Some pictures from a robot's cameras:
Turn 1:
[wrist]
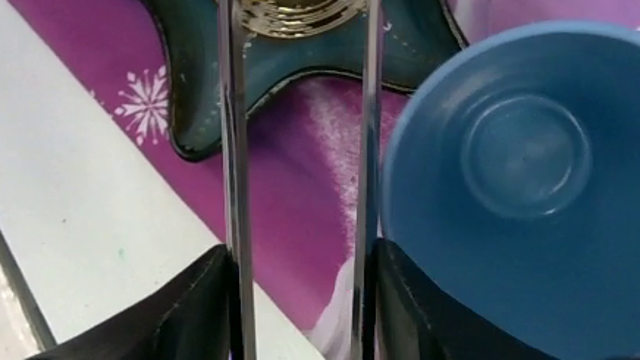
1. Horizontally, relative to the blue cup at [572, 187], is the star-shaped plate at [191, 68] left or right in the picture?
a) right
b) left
b
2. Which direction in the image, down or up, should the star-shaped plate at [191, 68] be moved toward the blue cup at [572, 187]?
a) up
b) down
b
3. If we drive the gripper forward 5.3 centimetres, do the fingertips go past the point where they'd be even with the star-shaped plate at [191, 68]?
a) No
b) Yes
a
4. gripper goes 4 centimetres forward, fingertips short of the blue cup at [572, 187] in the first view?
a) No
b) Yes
b
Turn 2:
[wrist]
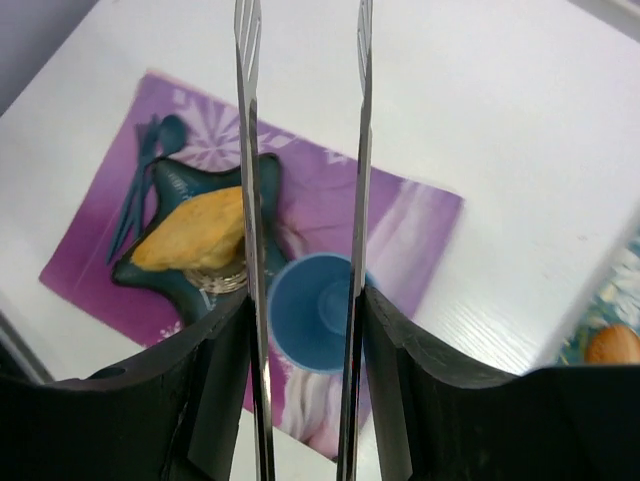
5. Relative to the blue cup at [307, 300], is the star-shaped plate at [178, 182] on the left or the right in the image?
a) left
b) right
a
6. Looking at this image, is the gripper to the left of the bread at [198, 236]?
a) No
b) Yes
a
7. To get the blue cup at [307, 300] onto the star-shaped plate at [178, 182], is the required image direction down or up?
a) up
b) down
a
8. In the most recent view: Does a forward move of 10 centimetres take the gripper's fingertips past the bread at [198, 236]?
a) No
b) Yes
a
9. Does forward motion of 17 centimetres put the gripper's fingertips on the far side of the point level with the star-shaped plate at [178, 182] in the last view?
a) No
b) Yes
a
